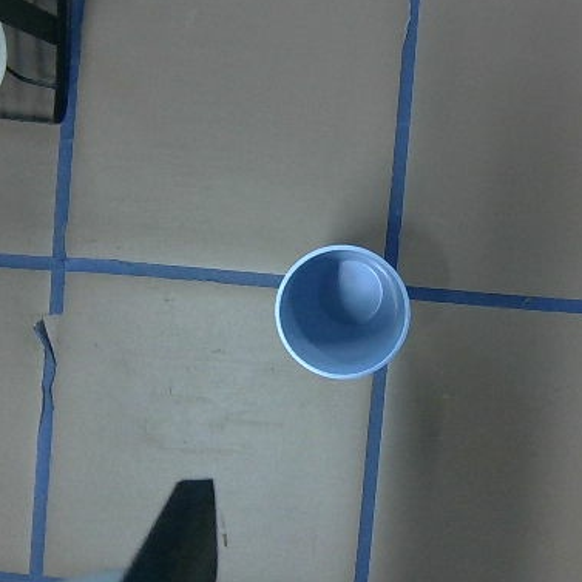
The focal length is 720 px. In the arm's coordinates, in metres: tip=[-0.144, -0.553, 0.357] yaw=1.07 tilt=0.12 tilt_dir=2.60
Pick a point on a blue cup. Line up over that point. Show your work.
Blue cup: at (343, 303)
Spot straight below the gripper: (395, 340)
Offset right in the image ≈ -0.036 m
Offset up in the image ≈ 0.017 m
Image right, in the arm's axes = (cos(yaw), sin(yaw)) = (cos(1.07), sin(1.07)) = (0.480, 0.877)
Image up, in the arm's axes = (-sin(yaw), cos(yaw)) = (-0.877, 0.480)
Move = offset right × image right + offset up × image up = -0.036 × (0.480, 0.877) + 0.017 × (-0.877, 0.480) = (-0.032, -0.023) m
Target = tip + move = (-0.144, -0.553) + (-0.032, -0.023) = (-0.176, -0.576) m
Distance to move = √((-0.032)² + (-0.023)²) = 0.039 m
Lined up already (within 0.02 m)? 0.039 ≥ 0.02, so no
